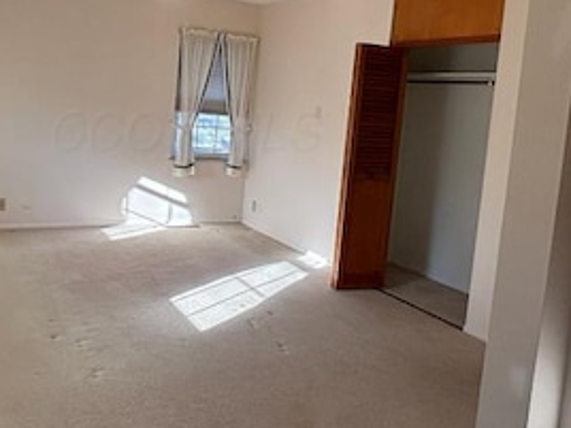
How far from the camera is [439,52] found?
188 inches

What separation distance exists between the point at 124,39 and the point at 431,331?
3.69m

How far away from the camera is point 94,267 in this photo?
395 centimetres

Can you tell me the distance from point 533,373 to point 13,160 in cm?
448

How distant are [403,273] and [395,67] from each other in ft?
6.38

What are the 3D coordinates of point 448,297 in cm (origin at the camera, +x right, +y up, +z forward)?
(122, -60, 459)

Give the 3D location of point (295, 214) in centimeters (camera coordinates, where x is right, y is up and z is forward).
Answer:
(2, 5, 517)

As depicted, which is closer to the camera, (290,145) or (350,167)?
(350,167)

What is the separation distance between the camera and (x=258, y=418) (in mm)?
2464

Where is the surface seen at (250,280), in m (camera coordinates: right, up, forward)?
(-0.34, -0.49, 4.21)

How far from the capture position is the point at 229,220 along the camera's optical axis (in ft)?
19.3

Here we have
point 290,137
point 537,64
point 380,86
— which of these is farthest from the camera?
point 290,137

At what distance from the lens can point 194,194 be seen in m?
5.57

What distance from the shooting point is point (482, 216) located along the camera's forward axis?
3.69 meters

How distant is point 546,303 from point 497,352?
0.19 meters

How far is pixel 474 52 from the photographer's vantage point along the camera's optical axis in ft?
15.0

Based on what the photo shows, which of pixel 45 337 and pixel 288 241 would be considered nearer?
pixel 45 337

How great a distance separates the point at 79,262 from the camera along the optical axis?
157 inches

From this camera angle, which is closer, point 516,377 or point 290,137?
point 516,377

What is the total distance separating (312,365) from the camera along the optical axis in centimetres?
303

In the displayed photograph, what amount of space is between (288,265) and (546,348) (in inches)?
134

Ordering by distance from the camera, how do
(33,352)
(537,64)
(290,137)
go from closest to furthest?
1. (537,64)
2. (33,352)
3. (290,137)

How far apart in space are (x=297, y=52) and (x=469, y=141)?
5.80 feet
